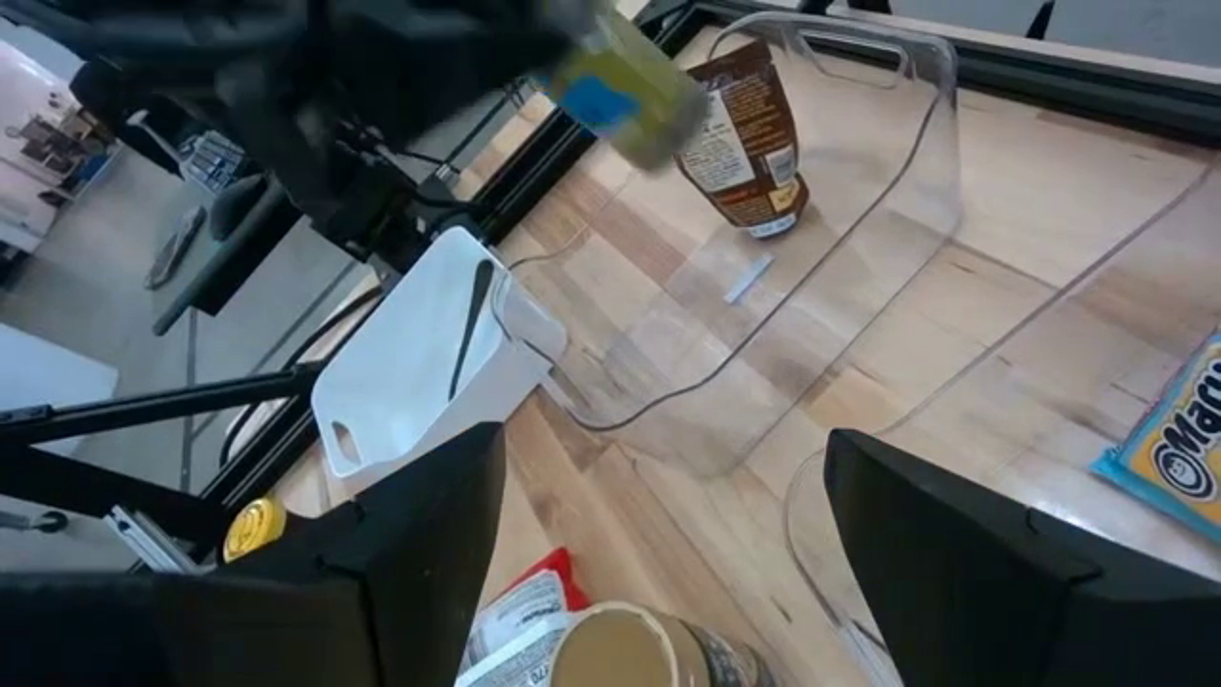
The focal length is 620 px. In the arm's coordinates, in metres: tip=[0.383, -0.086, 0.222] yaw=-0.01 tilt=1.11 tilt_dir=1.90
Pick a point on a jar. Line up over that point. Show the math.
Jar: at (620, 86)
Where the gripper would land: (938, 661)
Offset right in the image ≈ -0.024 m
Offset up in the image ≈ 0.172 m
Image right, in the arm's axes = (cos(yaw), sin(yaw)) = (cos(-0.01), sin(-0.01)) = (1.000, -0.010)
Image up, in the arm's axes = (-sin(yaw), cos(yaw)) = (0.010, 1.000)
Move = offset right × image right + offset up × image up = -0.024 × (1.000, -0.010) + 0.172 × (0.010, 1.000) = (-0.022, 0.172) m
Goal = tip + move = (0.383, -0.086) + (-0.022, 0.172) = (0.361, 0.086) m
Length of the move = √((-0.022)² + 0.172²) = 0.173 m
Lined up already (within 0.02 m)? 0.173 ≥ 0.02, so no
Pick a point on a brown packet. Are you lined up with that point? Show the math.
Brown packet: at (743, 132)
Where the gripper would land: (938, 661)
Offset right in the image ≈ -0.012 m
Offset up in the image ≈ 0.276 m
Image right, in the arm's axes = (cos(yaw), sin(yaw)) = (cos(-0.01), sin(-0.01)) = (1.000, -0.010)
Image up, in the arm's axes = (-sin(yaw), cos(yaw)) = (0.010, 1.000)
Move = offset right × image right + offset up × image up = -0.012 × (1.000, -0.010) + 0.276 × (0.010, 1.000) = (-0.009, 0.276) m
Goal = tip + move = (0.383, -0.086) + (-0.009, 0.276) = (0.374, 0.190) m
Length of the move = √((-0.009)² + 0.276²) = 0.276 m
Lined up (within 0.02 m)? 0.276 ≥ 0.02, so no
